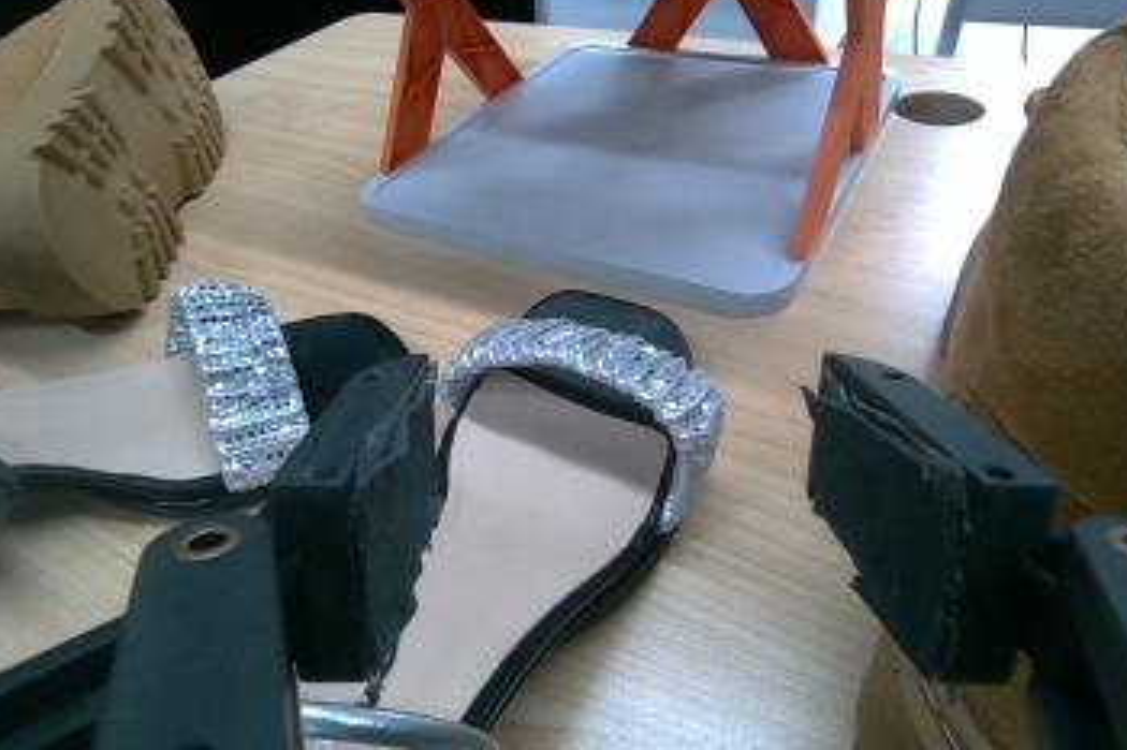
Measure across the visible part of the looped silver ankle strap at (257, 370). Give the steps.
Physical span ~ 2.9 cm
Endpoints: (207, 393), (287, 358)
Span in pixels = sqrt((287 - 207)**2 + (393 - 358)**2) = 87 px
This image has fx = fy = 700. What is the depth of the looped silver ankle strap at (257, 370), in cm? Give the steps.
Distance from the camera = focal length * physical span / span in pixels = 700 * 2.9 / 87 = 23.3 cm
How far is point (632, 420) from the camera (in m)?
0.233
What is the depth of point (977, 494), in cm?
7.0
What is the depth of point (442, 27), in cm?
40.8
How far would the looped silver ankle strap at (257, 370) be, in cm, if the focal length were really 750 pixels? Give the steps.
Distance from the camera = focal length * physical span / span in pixels = 750 * 2.9 / 87 = 25.0 cm
